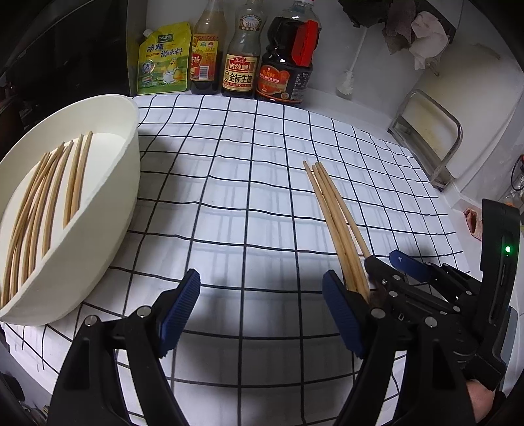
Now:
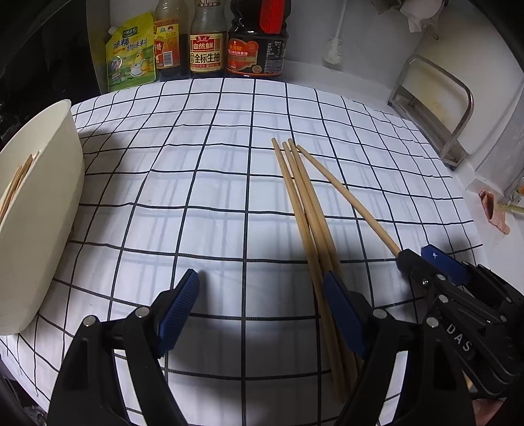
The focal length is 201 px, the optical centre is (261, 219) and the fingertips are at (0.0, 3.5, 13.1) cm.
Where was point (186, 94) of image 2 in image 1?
[224, 111]
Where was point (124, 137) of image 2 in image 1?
[172, 142]
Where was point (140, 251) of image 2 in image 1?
[210, 242]
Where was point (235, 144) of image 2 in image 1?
[276, 162]
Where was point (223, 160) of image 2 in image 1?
[269, 175]
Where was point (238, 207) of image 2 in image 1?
[286, 213]
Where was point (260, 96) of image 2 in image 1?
[288, 122]
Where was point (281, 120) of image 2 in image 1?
[307, 145]
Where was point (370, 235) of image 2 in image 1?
[376, 238]
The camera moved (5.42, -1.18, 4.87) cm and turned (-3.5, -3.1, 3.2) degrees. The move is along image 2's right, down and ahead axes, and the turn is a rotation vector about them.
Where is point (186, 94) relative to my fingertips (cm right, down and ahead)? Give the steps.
In image 1: (224, 111)
Lens distortion: too large to triangulate
Depth: about 23.6 cm
Right of the camera: about -10.9 cm
Down from the camera: about -18.2 cm
From the fingertips = (right, down, depth) - fingertips = (-10.9, -18.2, 23.6) - (0.0, 3.5, 13.1) = (-10.9, -21.7, 10.5) cm
Between the fingers? no
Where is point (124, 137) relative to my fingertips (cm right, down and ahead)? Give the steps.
In image 1: (172, 142)
Lens distortion: too large to triangulate
Depth: about 19.1 cm
Right of the camera: about -16.9 cm
Down from the camera: about -10.2 cm
From the fingertips = (right, down, depth) - fingertips = (-16.9, -10.2, 19.1) - (0.0, 3.5, 13.1) = (-16.9, -13.7, 6.0) cm
Between the fingers? no
